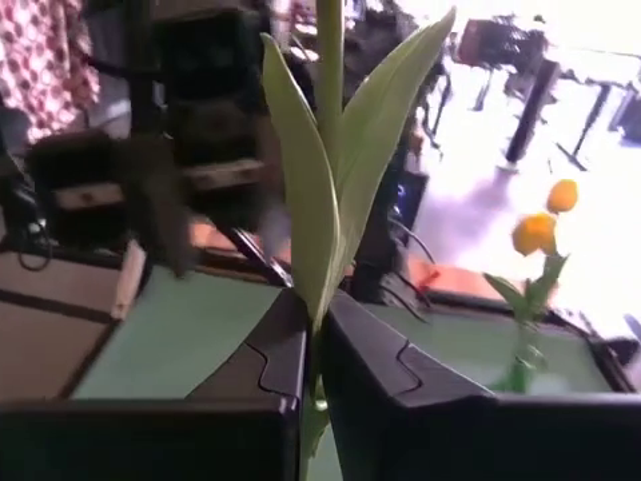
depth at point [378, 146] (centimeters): 10.0
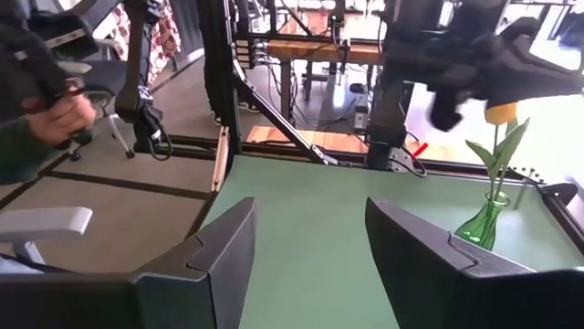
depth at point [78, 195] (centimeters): 196.0
